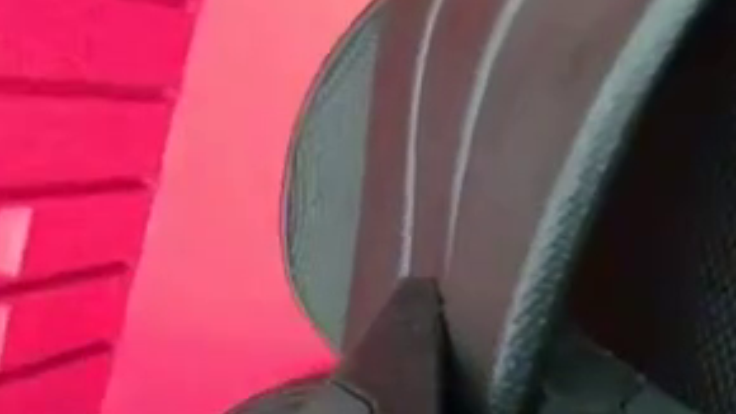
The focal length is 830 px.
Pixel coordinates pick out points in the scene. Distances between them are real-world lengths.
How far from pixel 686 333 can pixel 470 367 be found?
0.244ft

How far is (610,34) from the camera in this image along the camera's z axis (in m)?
0.075

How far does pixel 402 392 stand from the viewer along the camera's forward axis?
7.1 cm

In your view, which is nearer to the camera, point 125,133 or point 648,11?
point 648,11

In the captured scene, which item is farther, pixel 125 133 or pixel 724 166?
pixel 125 133

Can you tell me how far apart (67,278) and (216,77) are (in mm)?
81

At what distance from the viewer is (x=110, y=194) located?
27.1cm

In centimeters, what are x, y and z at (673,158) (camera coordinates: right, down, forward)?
(5.3, -0.8, 14.1)

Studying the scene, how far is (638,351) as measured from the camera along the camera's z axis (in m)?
0.144

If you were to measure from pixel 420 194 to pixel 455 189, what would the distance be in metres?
0.015

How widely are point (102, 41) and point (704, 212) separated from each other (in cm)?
18.3

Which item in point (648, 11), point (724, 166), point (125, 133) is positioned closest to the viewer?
point (648, 11)

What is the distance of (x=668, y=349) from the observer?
0.143 meters

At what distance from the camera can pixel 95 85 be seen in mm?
252

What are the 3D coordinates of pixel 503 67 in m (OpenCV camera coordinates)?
(0.016, -0.017, 0.097)

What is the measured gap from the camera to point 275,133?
0.260 m

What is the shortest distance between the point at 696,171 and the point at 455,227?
0.063 m

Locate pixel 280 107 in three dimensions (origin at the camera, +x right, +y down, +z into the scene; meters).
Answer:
(-0.027, -0.031, 0.258)

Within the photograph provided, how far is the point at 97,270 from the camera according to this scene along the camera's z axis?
277 mm

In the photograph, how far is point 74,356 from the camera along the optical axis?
28.3cm

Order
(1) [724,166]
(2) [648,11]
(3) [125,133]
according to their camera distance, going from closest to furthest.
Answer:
(2) [648,11]
(1) [724,166]
(3) [125,133]

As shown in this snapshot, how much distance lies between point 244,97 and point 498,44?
172 millimetres
